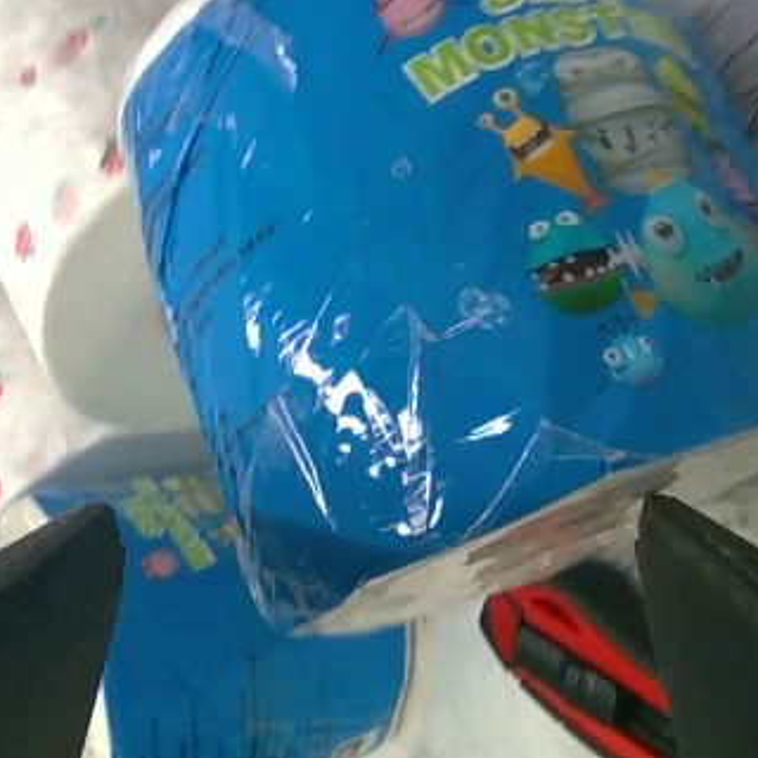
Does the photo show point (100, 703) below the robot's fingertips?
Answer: Yes.
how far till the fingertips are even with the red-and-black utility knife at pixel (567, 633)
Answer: 2.0 cm.
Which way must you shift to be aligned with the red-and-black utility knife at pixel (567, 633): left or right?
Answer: Right.
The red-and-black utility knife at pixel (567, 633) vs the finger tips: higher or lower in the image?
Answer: Lower.
